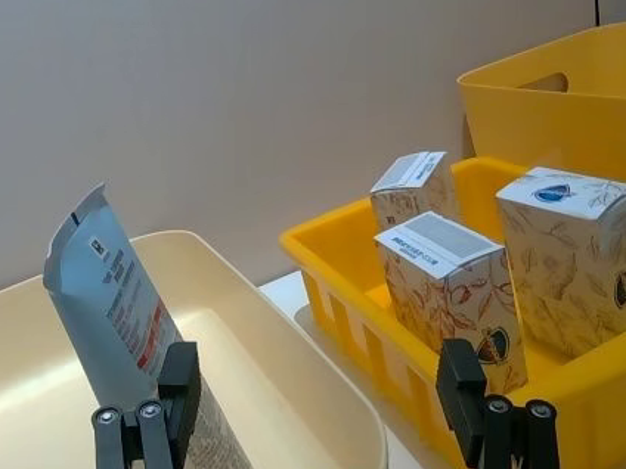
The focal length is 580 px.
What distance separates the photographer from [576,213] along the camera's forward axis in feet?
0.89

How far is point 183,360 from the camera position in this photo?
17.2 centimetres

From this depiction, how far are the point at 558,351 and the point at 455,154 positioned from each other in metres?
0.27

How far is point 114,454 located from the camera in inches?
5.70

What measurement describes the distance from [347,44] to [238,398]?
29.6cm

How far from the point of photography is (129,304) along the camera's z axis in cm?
21.3

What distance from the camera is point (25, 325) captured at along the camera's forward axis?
0.43 metres

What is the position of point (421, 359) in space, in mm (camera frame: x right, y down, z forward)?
(47, 55, 253)

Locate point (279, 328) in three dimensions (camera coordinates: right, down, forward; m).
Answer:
(-0.018, 0.050, 0.309)

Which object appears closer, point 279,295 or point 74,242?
point 74,242

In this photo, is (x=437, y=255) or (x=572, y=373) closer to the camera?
(x=572, y=373)

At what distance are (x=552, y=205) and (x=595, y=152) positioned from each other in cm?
14.3

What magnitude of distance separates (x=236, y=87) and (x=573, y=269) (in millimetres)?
287

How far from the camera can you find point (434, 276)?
9.97 inches

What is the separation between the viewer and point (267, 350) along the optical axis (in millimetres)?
347

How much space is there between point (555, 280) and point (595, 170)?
0.457 feet

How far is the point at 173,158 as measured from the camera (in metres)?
0.46

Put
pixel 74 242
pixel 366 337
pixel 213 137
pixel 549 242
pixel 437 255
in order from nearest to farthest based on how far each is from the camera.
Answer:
pixel 74 242, pixel 437 255, pixel 549 242, pixel 366 337, pixel 213 137

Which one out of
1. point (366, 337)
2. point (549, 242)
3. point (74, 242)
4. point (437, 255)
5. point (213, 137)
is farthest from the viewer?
point (213, 137)

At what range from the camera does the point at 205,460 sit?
228 mm

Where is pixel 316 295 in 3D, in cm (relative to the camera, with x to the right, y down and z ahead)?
(0.2, 4.2, 39.9)

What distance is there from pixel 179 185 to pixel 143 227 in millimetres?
45

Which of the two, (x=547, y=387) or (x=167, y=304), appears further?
(x=167, y=304)
